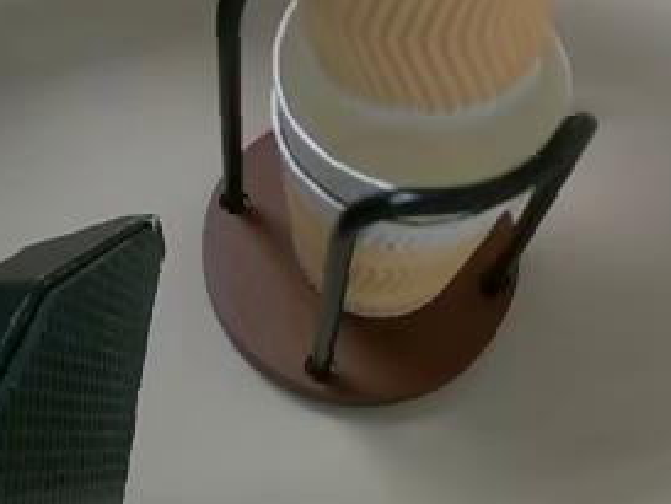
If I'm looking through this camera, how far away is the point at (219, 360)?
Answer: 31.4 cm.
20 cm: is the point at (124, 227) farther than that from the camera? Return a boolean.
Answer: False
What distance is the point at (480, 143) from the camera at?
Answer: 21.9 cm.
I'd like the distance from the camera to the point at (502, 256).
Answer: 31.3 cm.
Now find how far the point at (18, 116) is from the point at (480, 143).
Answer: 18.8 cm.
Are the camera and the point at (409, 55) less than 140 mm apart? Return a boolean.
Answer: False
